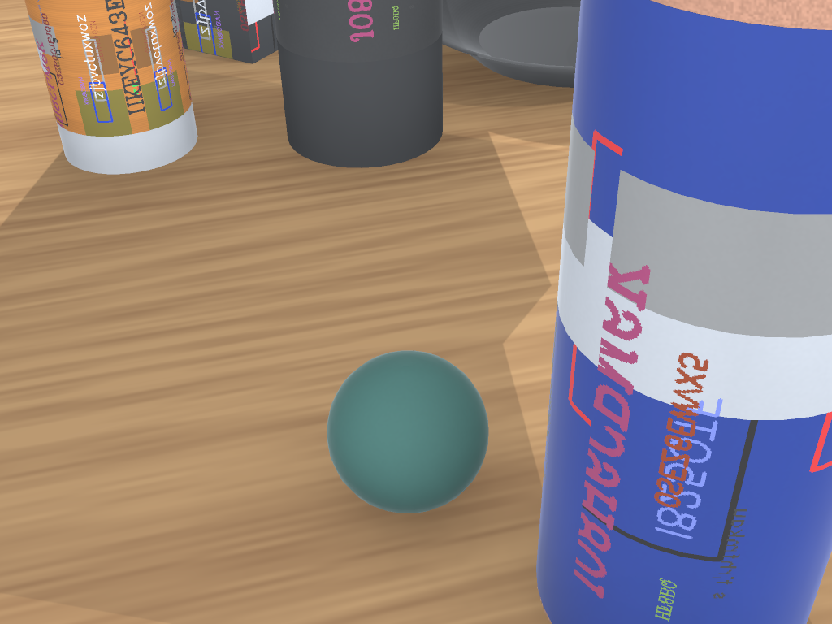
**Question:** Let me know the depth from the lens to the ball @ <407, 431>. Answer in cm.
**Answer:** 19.9

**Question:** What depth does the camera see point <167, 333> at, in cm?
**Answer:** 27.7

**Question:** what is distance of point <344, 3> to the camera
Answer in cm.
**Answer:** 31.9

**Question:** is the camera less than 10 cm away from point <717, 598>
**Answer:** No

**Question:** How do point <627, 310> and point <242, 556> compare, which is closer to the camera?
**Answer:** point <627, 310>

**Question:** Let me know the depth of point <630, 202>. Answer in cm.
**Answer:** 12.8

